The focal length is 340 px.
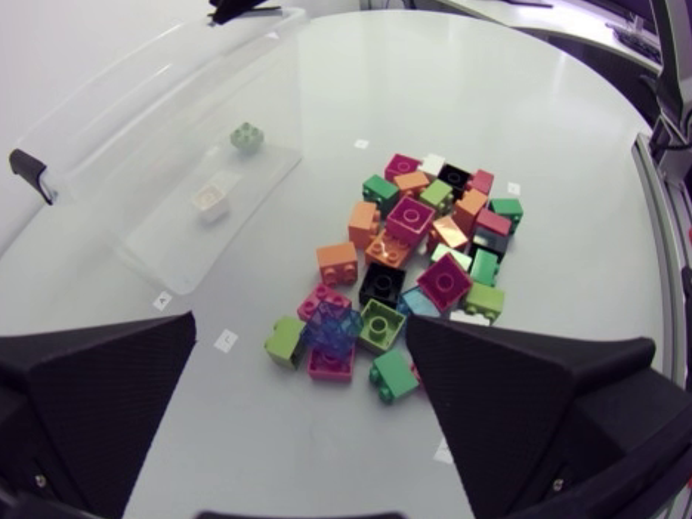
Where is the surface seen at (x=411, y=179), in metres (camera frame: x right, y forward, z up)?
(0.066, 0.319, 0.077)

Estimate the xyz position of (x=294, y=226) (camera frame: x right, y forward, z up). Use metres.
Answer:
(-0.051, 0.334, 0.033)

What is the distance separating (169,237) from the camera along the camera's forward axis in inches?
9.25

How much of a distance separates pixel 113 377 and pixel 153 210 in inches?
7.38

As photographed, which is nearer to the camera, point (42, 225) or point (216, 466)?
point (216, 466)

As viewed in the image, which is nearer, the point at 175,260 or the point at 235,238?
the point at 175,260

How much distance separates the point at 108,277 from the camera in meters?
0.308

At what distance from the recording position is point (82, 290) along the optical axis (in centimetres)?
29.8

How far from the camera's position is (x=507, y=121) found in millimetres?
426

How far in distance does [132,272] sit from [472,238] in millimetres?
353

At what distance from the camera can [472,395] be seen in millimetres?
70

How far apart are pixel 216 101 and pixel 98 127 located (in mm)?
168

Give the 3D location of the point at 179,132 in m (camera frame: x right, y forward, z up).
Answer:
(-0.112, 0.197, 0.087)

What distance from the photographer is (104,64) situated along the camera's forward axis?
0.418 meters

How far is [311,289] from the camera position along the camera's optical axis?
294 mm

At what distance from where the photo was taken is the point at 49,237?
352 mm

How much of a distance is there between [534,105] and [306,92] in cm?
38.7

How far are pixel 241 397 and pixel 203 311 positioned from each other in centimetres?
9.0

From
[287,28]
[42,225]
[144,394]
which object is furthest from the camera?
[42,225]

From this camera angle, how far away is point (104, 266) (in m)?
0.316

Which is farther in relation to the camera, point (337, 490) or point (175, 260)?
point (175, 260)

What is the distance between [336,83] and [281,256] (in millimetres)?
356

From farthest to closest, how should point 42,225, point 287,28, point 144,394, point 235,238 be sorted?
point 42,225 > point 235,238 > point 287,28 > point 144,394
